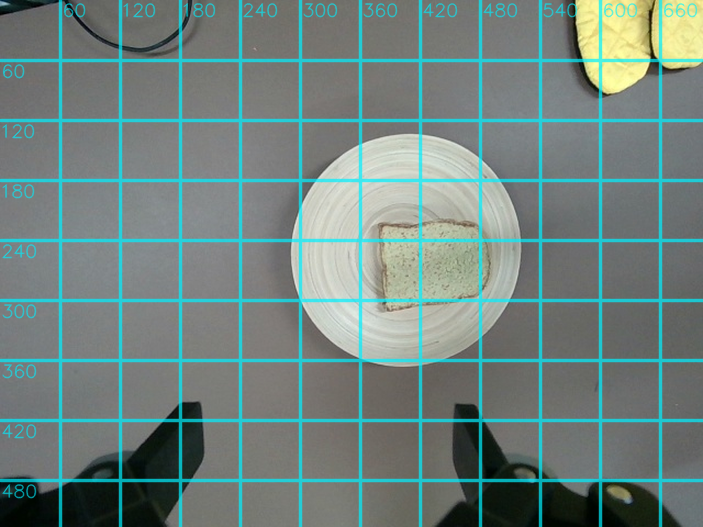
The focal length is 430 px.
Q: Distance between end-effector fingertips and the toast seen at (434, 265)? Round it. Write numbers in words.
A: forty-two centimetres
